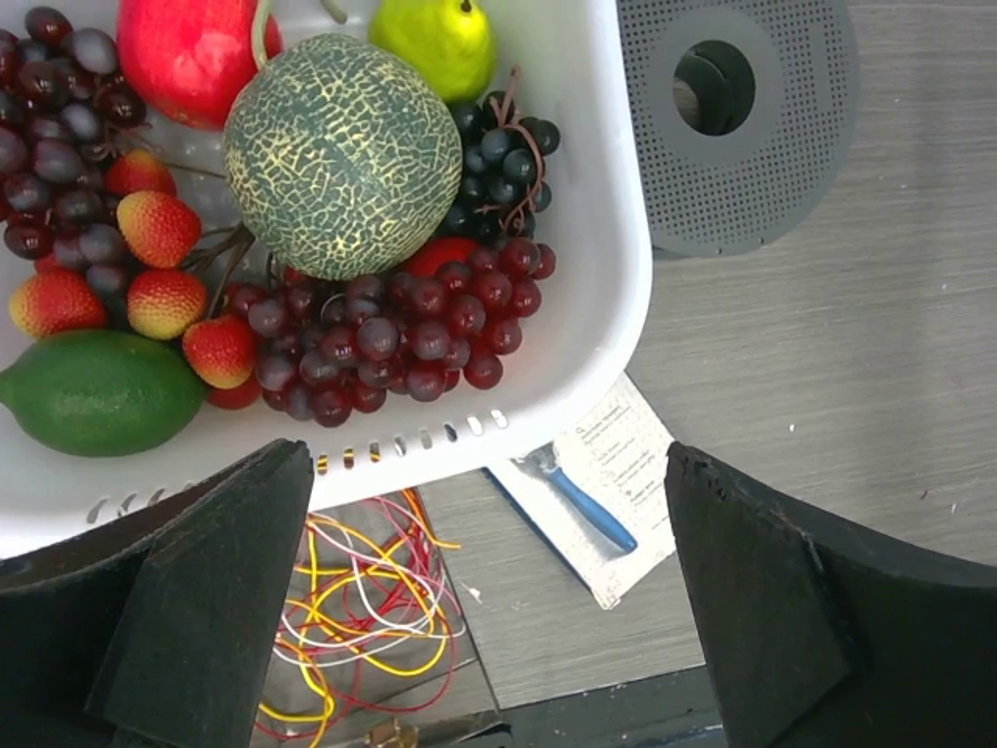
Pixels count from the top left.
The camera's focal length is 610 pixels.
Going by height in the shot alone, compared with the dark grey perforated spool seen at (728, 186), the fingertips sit lower.
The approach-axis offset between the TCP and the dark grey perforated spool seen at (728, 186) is 0.245 m.
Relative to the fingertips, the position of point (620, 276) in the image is higher.
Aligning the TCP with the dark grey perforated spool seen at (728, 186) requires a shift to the right.
